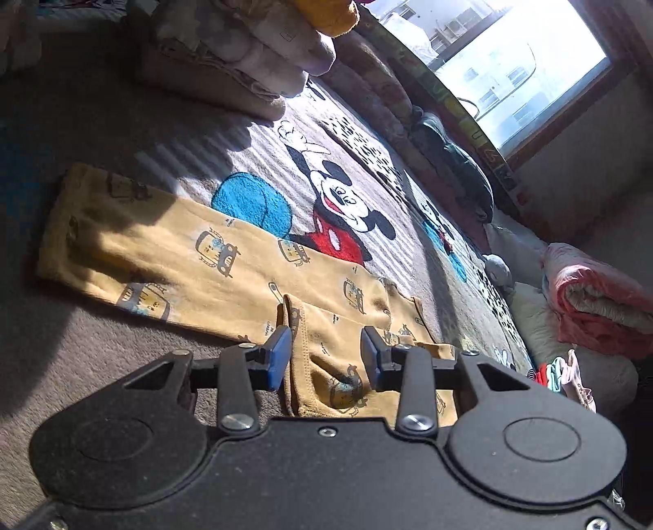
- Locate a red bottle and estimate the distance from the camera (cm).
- I don't see any red bottle in this image.
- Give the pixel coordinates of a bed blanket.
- 123,326
